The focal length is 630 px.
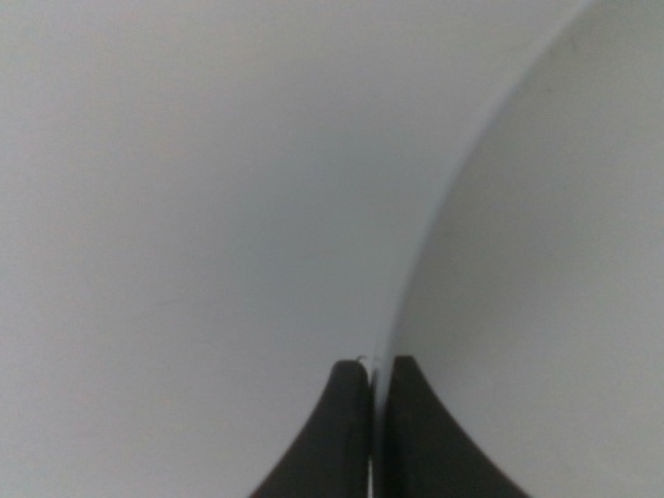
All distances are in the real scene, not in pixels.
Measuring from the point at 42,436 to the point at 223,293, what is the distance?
0.245 feet

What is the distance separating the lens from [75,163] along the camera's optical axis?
0.20 meters

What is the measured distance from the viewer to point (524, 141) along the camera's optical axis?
0.385ft

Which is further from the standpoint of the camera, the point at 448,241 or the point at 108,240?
the point at 108,240

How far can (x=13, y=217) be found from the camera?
0.20 meters

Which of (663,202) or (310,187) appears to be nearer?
(663,202)

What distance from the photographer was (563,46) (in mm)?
118

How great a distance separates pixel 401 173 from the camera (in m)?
0.22

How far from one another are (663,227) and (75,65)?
17.0 centimetres

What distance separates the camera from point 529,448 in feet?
0.47

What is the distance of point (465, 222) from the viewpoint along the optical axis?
0.396 ft

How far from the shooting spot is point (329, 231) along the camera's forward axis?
21.5cm

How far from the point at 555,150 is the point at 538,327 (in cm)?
3.9

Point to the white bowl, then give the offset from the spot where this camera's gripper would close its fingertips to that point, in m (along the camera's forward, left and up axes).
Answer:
(632,249), offset (0.016, -0.057, 0.031)

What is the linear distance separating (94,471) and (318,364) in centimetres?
8.3

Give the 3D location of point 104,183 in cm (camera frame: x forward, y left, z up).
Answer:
(20.2, 7.2, 2.1)

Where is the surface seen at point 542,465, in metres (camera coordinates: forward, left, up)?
(0.145, -0.049, -0.051)

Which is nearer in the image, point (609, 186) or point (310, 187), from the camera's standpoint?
point (609, 186)
